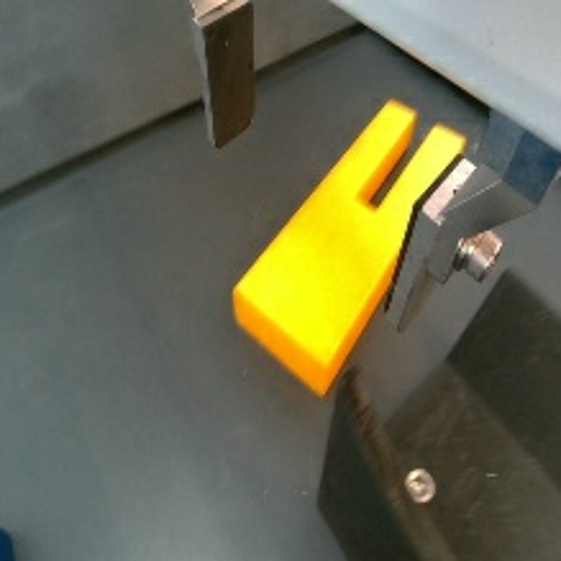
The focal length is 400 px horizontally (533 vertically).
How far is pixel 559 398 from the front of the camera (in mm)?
154

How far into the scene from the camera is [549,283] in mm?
212

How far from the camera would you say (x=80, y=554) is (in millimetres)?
148

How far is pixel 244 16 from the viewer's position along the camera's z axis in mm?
136

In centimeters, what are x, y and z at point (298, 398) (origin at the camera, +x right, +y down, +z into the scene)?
(0.8, 4.0, 18.0)

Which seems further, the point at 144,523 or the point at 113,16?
the point at 113,16

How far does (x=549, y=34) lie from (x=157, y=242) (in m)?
0.20

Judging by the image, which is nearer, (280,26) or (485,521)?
(485,521)

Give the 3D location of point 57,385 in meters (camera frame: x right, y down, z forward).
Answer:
(-0.102, 0.036, 0.182)

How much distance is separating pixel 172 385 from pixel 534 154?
0.15m

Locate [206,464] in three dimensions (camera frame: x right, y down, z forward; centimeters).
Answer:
(-3.1, 5.7, 16.5)

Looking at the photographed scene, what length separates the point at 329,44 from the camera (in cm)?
32.8

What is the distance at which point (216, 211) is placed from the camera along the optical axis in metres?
0.24

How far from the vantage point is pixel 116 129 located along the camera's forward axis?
25.8 centimetres

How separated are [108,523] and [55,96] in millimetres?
191

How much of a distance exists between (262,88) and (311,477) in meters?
0.22

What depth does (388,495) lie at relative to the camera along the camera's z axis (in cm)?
9.9

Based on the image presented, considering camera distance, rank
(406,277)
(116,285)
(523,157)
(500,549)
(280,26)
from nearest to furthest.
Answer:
(523,157) → (406,277) → (500,549) → (116,285) → (280,26)

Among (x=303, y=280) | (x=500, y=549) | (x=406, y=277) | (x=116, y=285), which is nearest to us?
(x=406, y=277)

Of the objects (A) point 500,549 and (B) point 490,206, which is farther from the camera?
(A) point 500,549

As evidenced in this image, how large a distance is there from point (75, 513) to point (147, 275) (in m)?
0.09

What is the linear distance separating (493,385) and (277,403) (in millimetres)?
92

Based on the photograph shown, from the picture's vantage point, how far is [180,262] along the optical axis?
218mm
